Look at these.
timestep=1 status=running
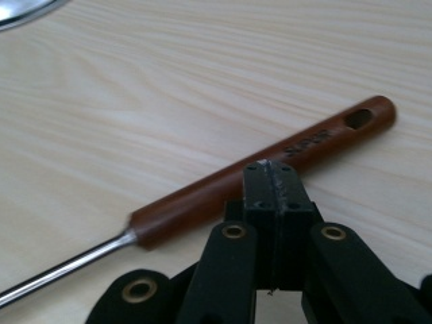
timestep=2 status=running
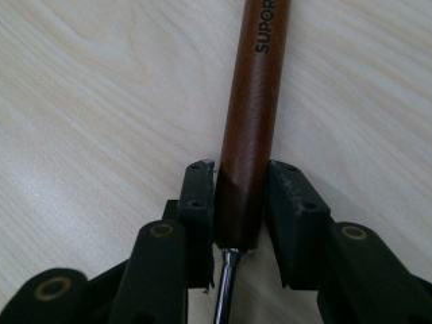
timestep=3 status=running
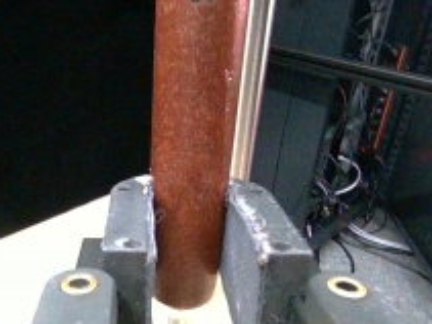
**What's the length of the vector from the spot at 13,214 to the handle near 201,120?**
~1.182 metres

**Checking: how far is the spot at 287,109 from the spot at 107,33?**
~0.647 metres

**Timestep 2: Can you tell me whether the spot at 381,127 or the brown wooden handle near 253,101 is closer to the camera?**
The brown wooden handle near 253,101

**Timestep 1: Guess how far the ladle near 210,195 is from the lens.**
~0.101 metres

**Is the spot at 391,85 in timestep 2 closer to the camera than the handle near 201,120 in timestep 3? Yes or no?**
No

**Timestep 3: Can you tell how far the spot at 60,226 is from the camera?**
~0.586 metres

